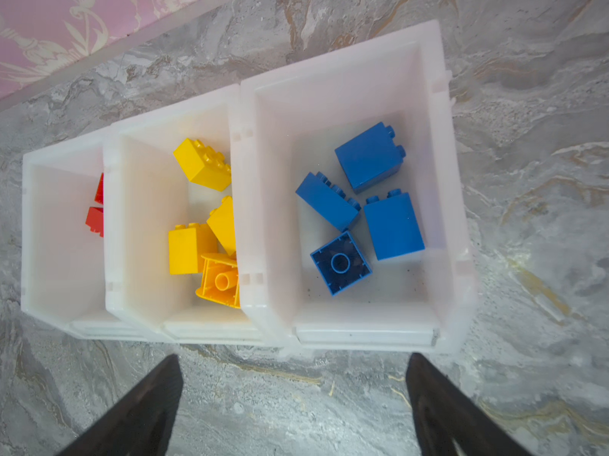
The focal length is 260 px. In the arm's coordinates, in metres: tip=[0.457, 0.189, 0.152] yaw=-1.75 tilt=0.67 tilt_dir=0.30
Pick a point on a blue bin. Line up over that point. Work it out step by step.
Blue bin: at (438, 198)
Going straight down, the gripper lands at: (337, 309)
Offset right in the picture ≈ 0.062 m
Offset up in the picture ≈ 0.066 m
Picture right, in the arm's axes = (cos(yaw), sin(yaw)) = (cos(-1.75), sin(-1.75)) = (-0.178, -0.984)
Picture up, in the arm's axes = (-sin(yaw), cos(yaw)) = (0.984, -0.178)
Move = offset right × picture right + offset up × picture up = 0.062 × (-0.178, -0.984) + 0.066 × (0.984, -0.178) = (0.054, -0.073) m
Target = tip + move = (0.457, 0.189) + (0.054, -0.073) = (0.511, 0.116) m
Distance to move = √(0.054² + (-0.073)²) = 0.091 m
Lined up before moving (within 0.02 m)? 0.091 ≥ 0.02, so no
